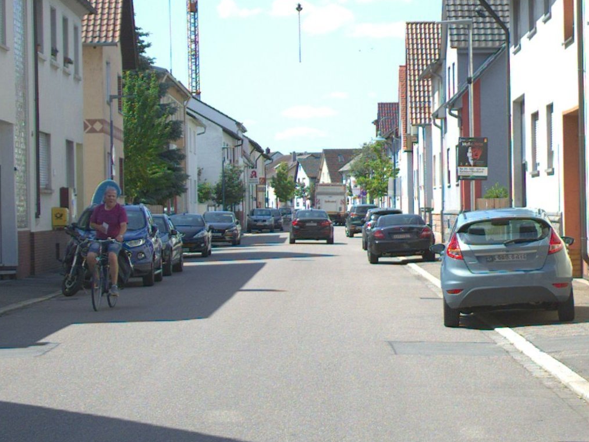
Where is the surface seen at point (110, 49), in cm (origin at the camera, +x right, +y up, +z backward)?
(-552, 511, -6012)

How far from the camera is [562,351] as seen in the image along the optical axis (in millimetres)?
20785

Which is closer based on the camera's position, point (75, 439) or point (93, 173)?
point (75, 439)

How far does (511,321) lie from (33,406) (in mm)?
11639

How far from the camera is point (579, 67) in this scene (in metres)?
37.8

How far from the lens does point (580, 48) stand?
37645 mm

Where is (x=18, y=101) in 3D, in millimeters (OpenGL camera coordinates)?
(-5644, 2436, -41044)

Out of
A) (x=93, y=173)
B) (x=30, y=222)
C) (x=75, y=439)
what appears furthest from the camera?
(x=93, y=173)

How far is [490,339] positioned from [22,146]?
21.6m

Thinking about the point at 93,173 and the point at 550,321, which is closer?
the point at 550,321

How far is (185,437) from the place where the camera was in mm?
13202

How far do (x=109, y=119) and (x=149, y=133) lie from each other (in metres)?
13.7

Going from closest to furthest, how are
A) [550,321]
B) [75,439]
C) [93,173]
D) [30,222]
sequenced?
[75,439] < [550,321] < [30,222] < [93,173]

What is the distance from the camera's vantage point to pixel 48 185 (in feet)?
148

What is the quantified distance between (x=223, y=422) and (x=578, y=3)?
24643 millimetres

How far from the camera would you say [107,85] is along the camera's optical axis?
60134 millimetres

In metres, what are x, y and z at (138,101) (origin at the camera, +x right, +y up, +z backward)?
(-5.40, 4.10, -69.10)

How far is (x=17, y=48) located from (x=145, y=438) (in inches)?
1109

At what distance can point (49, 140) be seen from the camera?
148 feet

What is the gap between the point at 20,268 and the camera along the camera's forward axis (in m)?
42.9

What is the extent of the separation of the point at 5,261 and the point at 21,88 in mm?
3951

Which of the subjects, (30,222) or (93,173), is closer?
(30,222)

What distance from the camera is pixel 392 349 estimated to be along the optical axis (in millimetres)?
21304
